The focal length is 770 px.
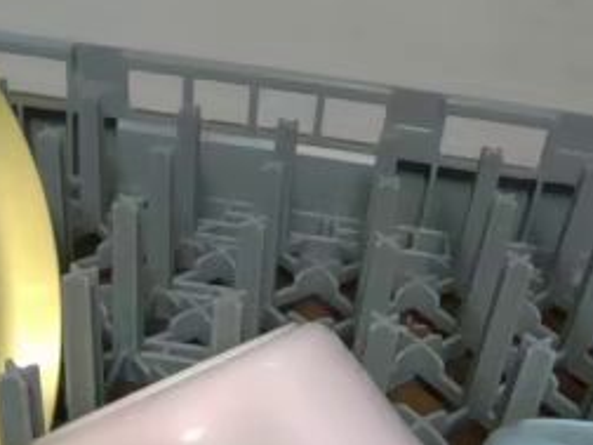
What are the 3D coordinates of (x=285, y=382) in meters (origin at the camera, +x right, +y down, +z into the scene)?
(-0.003, 0.040, 0.190)

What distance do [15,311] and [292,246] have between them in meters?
0.186

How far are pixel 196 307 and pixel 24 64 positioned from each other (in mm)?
211

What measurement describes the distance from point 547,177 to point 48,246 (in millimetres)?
291

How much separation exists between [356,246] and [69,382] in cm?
20.0

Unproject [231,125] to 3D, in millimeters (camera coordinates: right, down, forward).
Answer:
(-39, -58, 461)

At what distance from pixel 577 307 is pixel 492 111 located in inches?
4.89

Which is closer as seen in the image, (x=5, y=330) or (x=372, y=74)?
(x=5, y=330)

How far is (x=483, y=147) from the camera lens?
45.5 centimetres

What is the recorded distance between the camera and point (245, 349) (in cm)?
19.9

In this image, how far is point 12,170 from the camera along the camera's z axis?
0.284 meters

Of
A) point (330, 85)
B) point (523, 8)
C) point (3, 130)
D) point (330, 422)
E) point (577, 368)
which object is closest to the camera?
point (330, 422)

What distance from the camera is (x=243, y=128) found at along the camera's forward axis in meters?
0.461

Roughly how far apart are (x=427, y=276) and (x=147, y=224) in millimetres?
157

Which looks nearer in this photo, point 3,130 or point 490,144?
point 3,130

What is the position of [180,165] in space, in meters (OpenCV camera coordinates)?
(-0.069, -0.033, 0.456)

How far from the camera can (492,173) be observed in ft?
1.429

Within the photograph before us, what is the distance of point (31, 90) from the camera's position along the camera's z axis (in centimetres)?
47.6

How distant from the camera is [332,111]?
467 mm

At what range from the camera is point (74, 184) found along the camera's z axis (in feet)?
1.539

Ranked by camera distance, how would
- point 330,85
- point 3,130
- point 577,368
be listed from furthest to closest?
point 330,85 > point 577,368 > point 3,130

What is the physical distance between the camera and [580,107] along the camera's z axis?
0.582 meters

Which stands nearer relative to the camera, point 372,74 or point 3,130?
point 3,130
